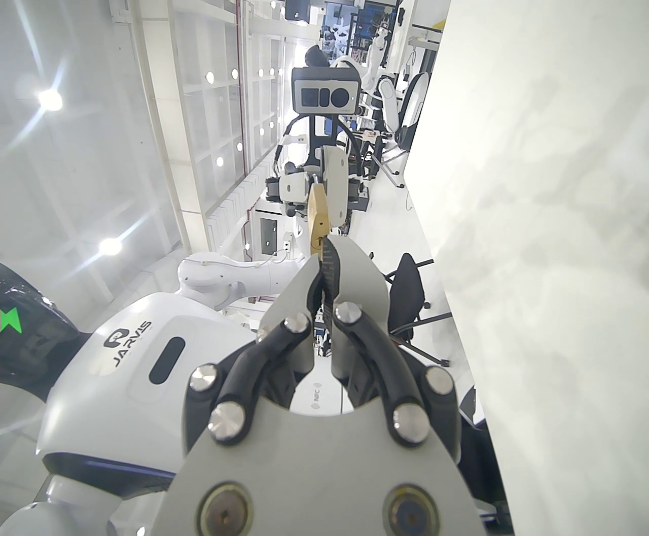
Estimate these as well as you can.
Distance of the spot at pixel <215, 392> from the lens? 6.6 centimetres.
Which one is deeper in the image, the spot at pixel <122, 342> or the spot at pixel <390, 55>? The spot at pixel <390, 55>.
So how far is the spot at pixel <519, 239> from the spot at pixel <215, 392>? 35.5 centimetres.
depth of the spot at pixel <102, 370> 29.6 centimetres.
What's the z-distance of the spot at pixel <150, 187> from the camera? 342.0 centimetres.
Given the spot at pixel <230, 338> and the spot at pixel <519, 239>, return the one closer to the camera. The spot at pixel <519, 239>.
